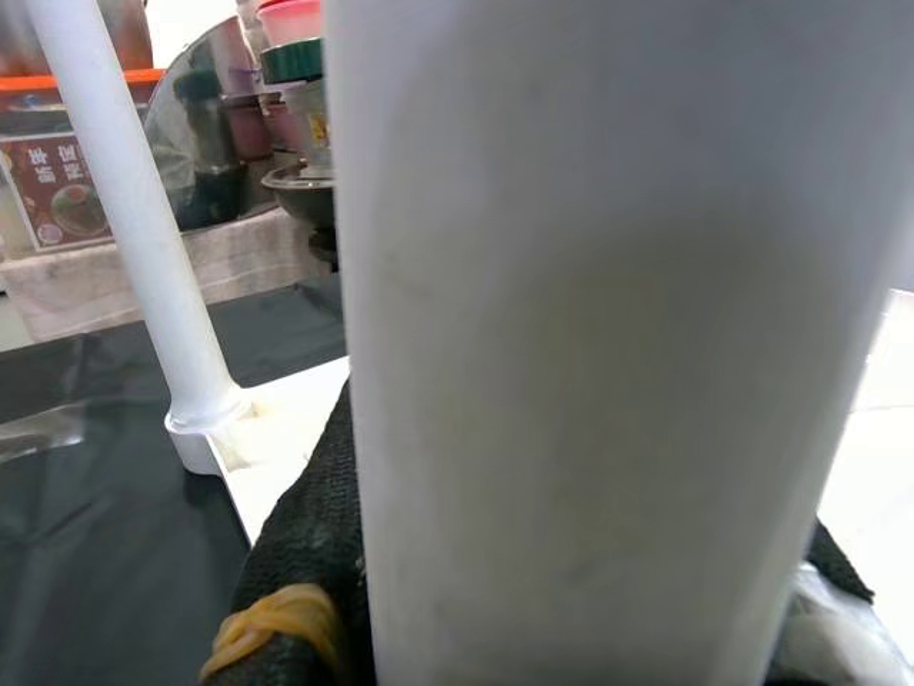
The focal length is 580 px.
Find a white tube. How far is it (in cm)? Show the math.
Location: (72, 29)
Edge pixels: (108, 215), (164, 195)
Apparent size = sqrt((164 - 108)^2 + (215 - 195)^2) = 59 px
True size ≈ 2.8 cm
Distance = focal length * true size / apparent size = 580 * 2.8 / 59 = 27.5 cm
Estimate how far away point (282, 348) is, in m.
0.514
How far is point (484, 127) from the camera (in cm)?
4.4
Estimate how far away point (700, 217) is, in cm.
4.3
